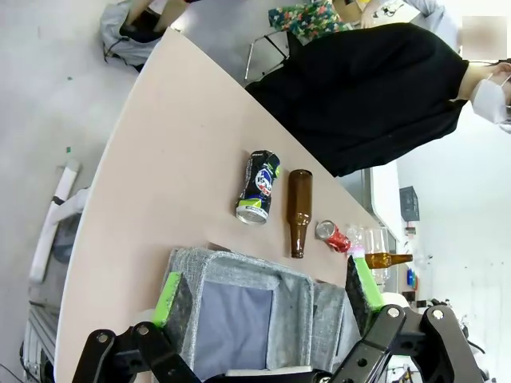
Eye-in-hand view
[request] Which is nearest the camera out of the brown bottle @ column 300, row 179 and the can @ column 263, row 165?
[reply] The can.
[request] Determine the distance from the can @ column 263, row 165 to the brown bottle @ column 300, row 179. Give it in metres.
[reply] I get 0.142 metres.
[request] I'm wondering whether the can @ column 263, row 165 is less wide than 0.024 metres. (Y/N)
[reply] N
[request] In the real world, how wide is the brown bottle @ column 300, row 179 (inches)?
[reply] I'd estimate 2.0 inches.
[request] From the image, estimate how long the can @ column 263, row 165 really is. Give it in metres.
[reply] around 0.135 metres
